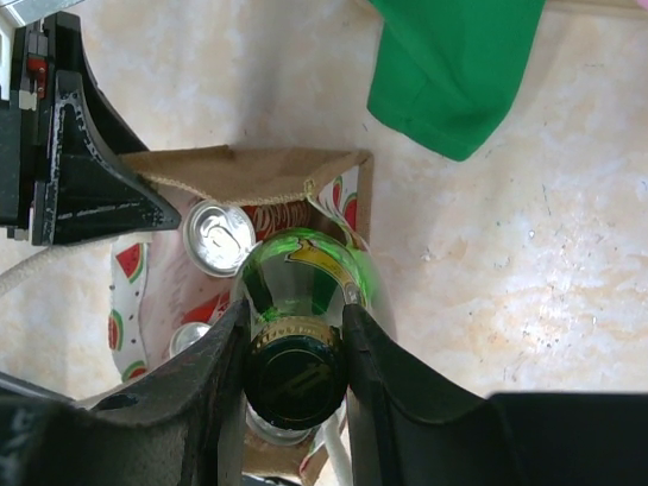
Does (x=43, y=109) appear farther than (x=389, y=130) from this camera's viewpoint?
No

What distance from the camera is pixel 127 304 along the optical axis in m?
0.321

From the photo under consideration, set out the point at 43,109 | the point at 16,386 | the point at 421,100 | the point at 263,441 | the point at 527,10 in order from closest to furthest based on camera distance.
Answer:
the point at 43,109 → the point at 527,10 → the point at 263,441 → the point at 421,100 → the point at 16,386

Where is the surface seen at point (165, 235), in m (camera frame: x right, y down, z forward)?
(-0.110, -0.005, 0.322)

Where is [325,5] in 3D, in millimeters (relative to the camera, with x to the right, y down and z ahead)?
(1, -191, 373)

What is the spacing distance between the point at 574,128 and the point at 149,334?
34.8 cm

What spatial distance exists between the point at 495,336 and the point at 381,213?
0.141m

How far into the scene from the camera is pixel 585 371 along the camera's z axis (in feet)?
1.242

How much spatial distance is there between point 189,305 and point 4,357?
1.231 feet

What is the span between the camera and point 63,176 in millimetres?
236

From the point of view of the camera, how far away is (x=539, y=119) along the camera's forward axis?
350 millimetres

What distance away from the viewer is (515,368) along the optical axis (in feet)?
1.290

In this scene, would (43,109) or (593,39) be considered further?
(593,39)

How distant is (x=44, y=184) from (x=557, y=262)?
0.354 m

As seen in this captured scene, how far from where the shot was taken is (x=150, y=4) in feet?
1.348

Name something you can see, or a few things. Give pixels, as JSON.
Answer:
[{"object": "yellow label", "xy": [322, 257]}]

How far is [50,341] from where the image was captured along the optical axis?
52.7cm

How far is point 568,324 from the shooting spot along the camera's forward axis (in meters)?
0.375
